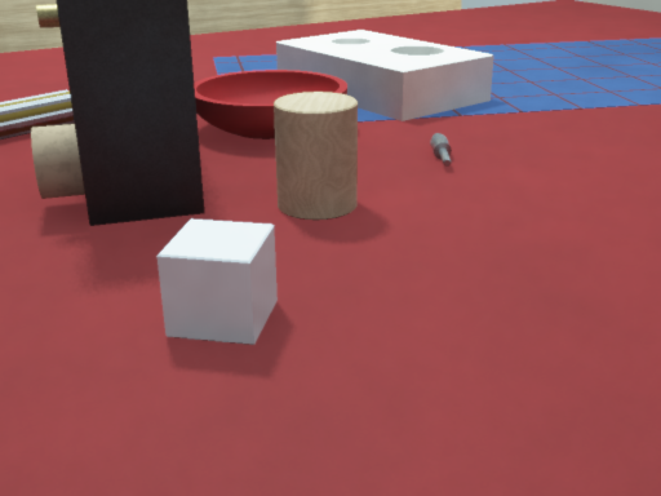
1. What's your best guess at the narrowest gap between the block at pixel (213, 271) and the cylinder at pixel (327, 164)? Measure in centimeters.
6.9
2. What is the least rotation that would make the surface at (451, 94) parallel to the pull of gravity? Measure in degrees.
0
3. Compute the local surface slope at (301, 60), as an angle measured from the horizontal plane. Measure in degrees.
90
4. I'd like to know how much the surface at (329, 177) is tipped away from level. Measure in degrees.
90
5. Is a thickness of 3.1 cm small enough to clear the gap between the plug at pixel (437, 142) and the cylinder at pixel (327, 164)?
yes
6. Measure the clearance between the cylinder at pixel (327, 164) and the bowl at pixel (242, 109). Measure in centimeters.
6.1
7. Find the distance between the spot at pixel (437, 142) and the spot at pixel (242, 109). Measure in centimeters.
9.9
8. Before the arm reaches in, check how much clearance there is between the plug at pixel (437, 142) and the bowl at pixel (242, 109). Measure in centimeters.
5.3
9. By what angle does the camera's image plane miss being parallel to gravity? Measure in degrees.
25
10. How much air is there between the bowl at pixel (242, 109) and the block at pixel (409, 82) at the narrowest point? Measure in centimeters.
2.4
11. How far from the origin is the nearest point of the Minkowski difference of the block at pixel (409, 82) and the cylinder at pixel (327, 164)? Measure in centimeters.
12.3
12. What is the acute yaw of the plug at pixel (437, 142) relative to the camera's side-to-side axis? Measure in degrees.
89
